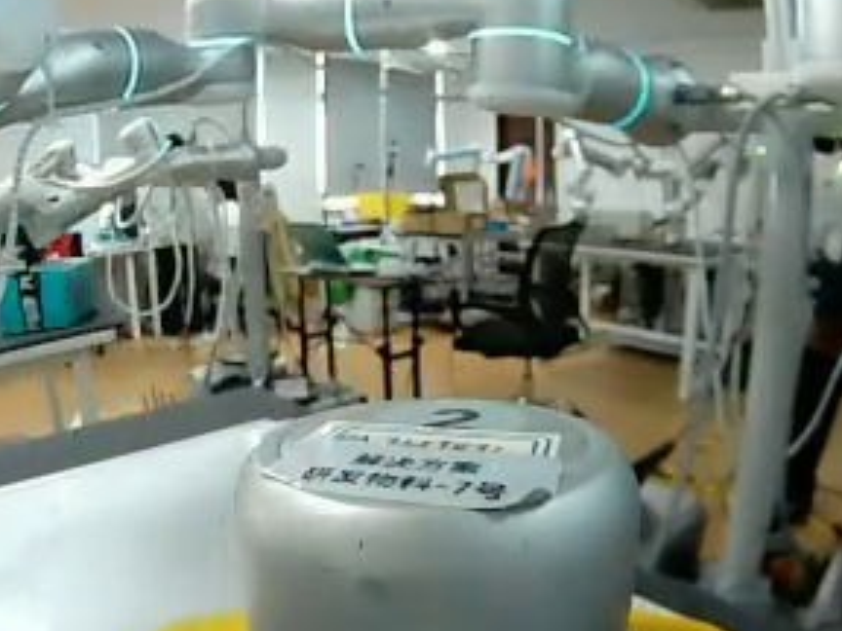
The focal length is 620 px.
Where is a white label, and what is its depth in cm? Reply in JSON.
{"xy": [480, 471], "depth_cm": 7.2}
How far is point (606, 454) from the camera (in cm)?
7.7
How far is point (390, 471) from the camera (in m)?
0.071
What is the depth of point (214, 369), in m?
2.464
